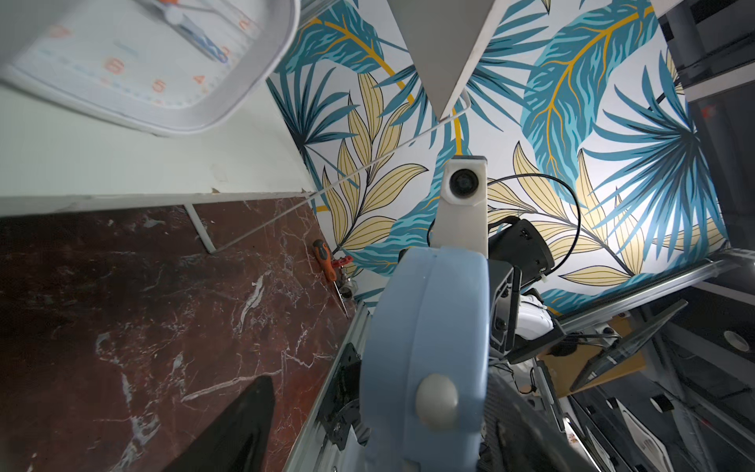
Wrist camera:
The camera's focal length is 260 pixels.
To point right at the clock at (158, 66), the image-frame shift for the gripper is up.
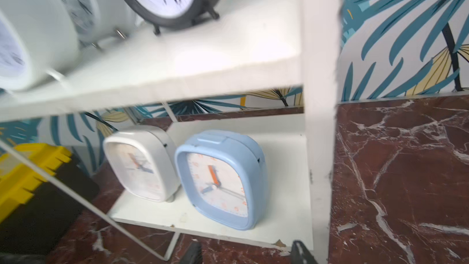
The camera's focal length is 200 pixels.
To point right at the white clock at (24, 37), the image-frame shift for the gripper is up.
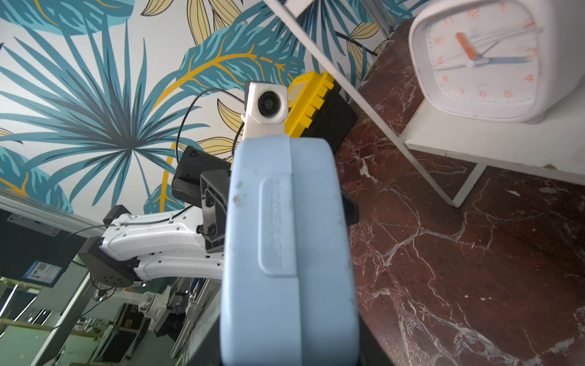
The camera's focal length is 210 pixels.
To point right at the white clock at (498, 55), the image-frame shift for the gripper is up.
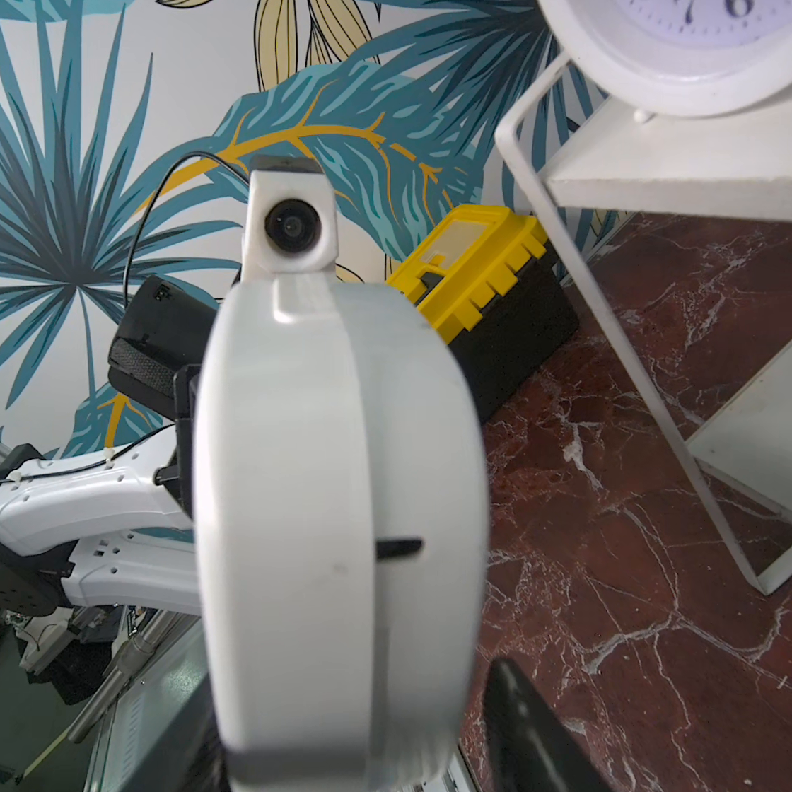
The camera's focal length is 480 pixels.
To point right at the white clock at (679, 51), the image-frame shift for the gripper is up.
